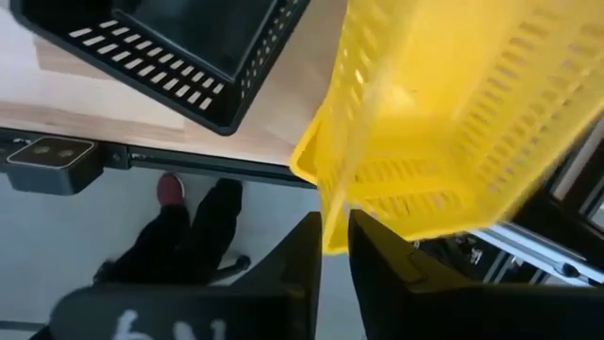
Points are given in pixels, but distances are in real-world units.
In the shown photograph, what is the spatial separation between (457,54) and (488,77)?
0.030 metres

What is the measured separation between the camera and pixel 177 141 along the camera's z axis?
27.2 cm

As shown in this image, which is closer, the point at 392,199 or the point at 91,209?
the point at 392,199

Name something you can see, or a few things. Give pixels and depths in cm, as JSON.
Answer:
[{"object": "basket", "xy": [453, 113], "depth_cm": 21.5}]

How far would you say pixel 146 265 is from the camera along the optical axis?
2.839 feet

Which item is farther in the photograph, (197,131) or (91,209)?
(91,209)

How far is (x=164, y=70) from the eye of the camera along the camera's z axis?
0.175 meters

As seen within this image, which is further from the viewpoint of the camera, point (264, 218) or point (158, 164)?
point (264, 218)

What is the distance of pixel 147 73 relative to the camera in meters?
0.164

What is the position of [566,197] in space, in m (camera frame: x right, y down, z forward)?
(0.256, 0.025, 0.294)

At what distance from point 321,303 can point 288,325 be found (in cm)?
155.6

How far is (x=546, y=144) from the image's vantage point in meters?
0.183

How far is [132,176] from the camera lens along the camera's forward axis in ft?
3.757

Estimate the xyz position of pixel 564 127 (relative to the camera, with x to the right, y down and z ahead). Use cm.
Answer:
(15.2, -2.5, 17.6)

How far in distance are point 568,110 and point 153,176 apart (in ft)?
3.978

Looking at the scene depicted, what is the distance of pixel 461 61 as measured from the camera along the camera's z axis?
0.190m

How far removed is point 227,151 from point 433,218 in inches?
7.04

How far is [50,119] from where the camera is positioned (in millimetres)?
259
